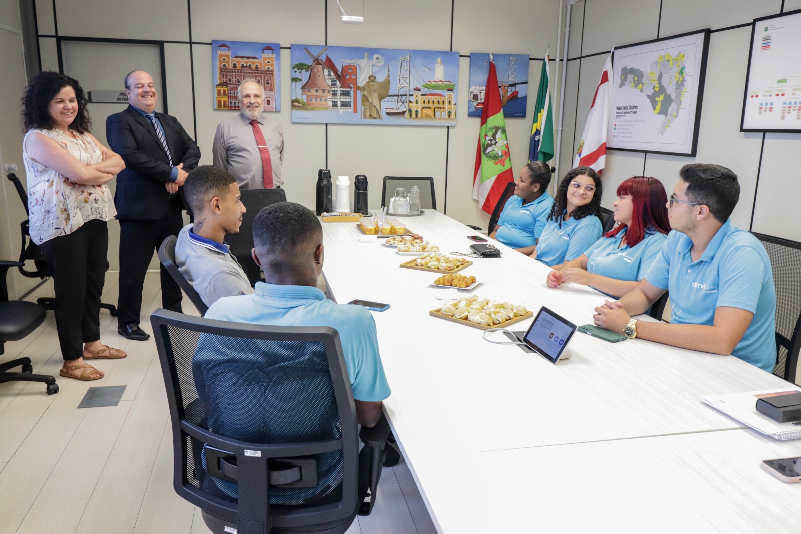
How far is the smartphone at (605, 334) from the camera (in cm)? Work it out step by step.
Edges: (579, 325), (622, 340)
Actual span parallel to the image plane ≈ 15.5 cm
Span in the image = √((622 − 579)² + (340 − 325)²) = 46 px
Focal length ≈ 590 px
Depth = focal length × actual span / span in the image = 590 × 15.5 / 46 = 198.8 cm
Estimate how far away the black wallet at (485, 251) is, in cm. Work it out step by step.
Edges: (471, 250), (499, 250)
Actual span parallel to the image plane ≈ 15.7 cm
Span in the image = 499 − 471 = 28 px
Depth = focal length × actual span / span in the image = 590 × 15.7 / 28 = 330.8 cm
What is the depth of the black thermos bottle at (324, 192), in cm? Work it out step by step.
Edges: (320, 169), (320, 215)
Actual span parallel to the image plane ≈ 37.1 cm
Span in the image = 215 − 169 = 46 px
Depth = focal length × actual span / span in the image = 590 × 37.1 / 46 = 475.8 cm
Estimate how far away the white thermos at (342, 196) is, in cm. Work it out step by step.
Edges: (343, 175), (343, 212)
Actual span parallel to the image plane ≈ 29.9 cm
Span in the image = 212 − 175 = 37 px
Depth = focal length × actual span / span in the image = 590 × 29.9 / 37 = 476.8 cm
